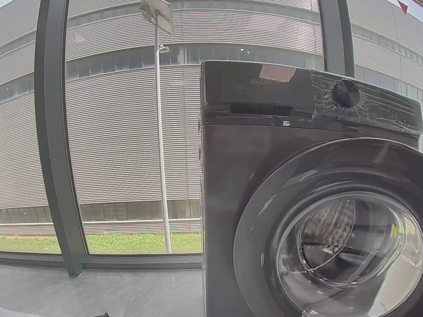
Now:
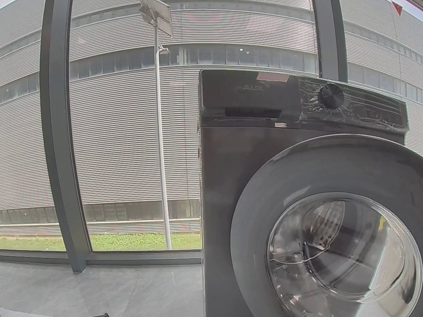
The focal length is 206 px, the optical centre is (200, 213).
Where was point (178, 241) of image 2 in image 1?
[178, 242]
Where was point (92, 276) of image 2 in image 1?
[89, 280]
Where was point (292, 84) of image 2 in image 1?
[304, 79]
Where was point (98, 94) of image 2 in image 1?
[96, 92]
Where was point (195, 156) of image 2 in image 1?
[195, 156]
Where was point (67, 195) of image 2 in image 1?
[62, 197]
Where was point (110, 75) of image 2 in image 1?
[110, 74]
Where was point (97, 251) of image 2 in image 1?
[94, 254]
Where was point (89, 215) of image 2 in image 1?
[88, 215]
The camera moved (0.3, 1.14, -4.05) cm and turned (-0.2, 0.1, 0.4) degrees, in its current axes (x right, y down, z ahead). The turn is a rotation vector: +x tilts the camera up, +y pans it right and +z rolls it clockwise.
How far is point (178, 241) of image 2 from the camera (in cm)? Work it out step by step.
In image 1: (178, 242)
Lens distortion: small
With the camera's turn undone = (178, 242) rotated by (0.2, -0.1, -0.4) degrees = (178, 241)
Disparity in x = 178 − 178 = 0 px, too small to triangulate
Estimated depth ≈ 121.1 cm
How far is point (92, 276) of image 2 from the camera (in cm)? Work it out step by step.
In image 1: (89, 280)
Lens distortion: too large to triangulate
Estimated depth ≈ 105.7 cm
